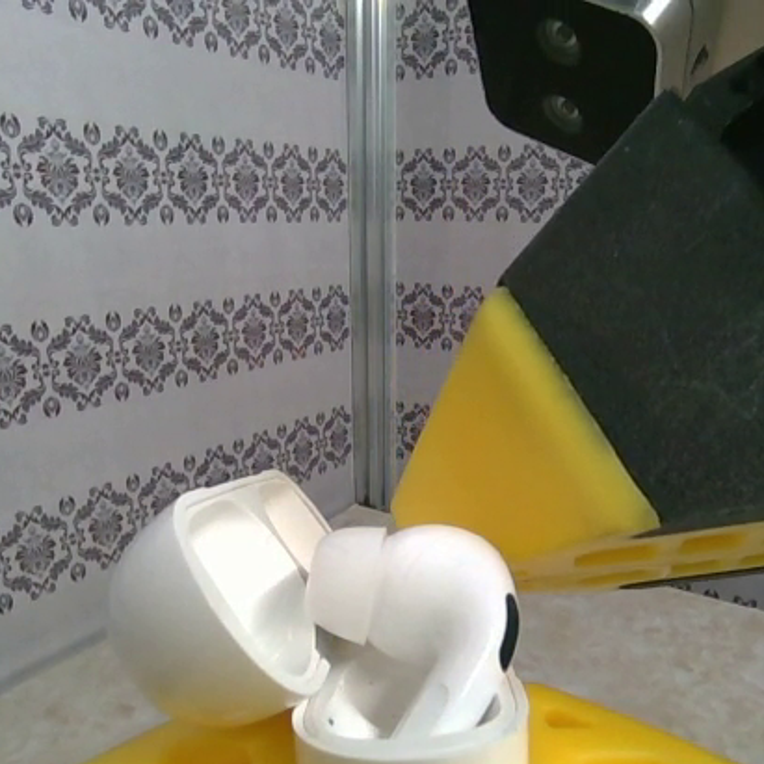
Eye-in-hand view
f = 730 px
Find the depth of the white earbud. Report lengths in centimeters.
Its depth is about 7.5 cm.
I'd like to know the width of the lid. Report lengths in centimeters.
2.0 cm or so.
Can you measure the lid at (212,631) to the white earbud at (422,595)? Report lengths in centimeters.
That's roughly 2.1 cm.
